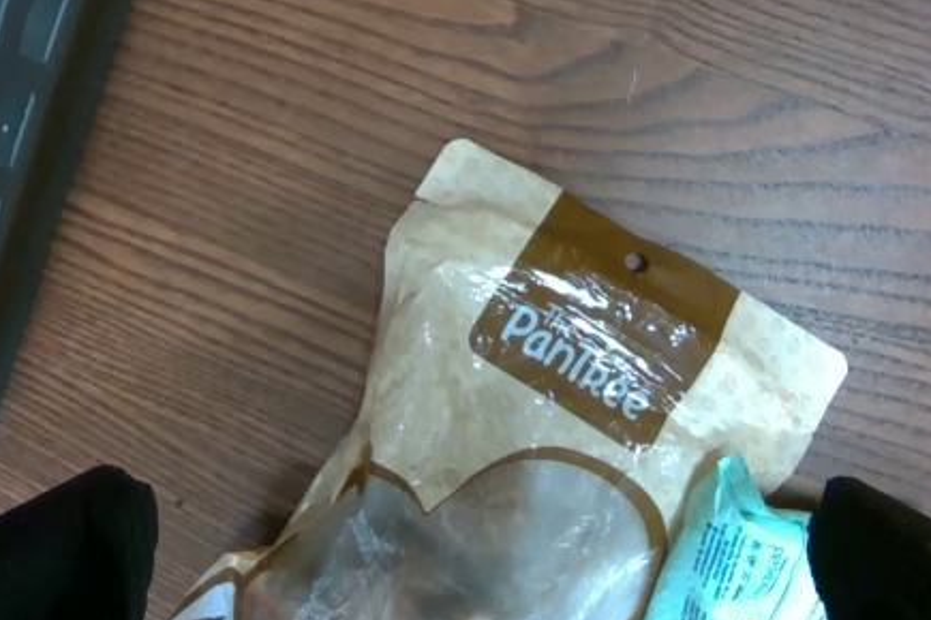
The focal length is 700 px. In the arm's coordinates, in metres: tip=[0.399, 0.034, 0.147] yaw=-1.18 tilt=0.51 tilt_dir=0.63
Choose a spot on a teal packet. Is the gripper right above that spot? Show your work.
Teal packet: pixel (737, 595)
Spot straight below the gripper: (524, 385)
Gap right in the image ≈ 0.064 m
Gap up in the image ≈ -0.060 m
Image right, in the arm's axes = (cos(yaw), sin(yaw)) = (cos(-1.18), sin(-1.18)) = (0.381, -0.925)
Image up, in the arm's axes = (-sin(yaw), cos(yaw)) = (0.925, 0.381)
Move = gap right * image right + gap up * image up = 0.064 * (0.381, -0.925) + (-0.060) * (0.925, 0.381) = (-0.031, -0.082) m
Target = tip + move = (0.399, 0.034) + (-0.031, -0.082) = (0.368, -0.048) m
Length of the move = sqrt((-0.031)^2 + (-0.082)^2) = 0.088 m
Lined up (within 0.02 m)? 0.088 >= 0.02, so no
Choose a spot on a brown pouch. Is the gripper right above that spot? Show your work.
Brown pouch: pixel (581, 368)
Spot straight below the gripper: (524, 385)
Gap right in the image ≈ 0.018 m
Gap up in the image ≈ 0.006 m
Image right, in the arm's axes = (cos(yaw), sin(yaw)) = (cos(-1.18), sin(-1.18)) = (0.381, -0.925)
Image up, in the arm's axes = (-sin(yaw), cos(yaw)) = (0.925, 0.381)
Move = gap right * image right + gap up * image up = 0.018 * (0.381, -0.925) + 0.006 * (0.925, 0.381) = (0.012, -0.014) m
Target = tip + move = (0.399, 0.034) + (0.012, -0.014) = (0.411, 0.020) m
Length of the move = sqrt(0.012^2 + (-0.014)^2) = 0.018 m
Lined up (within 0.02 m)? 0.018 < 0.02, so yes
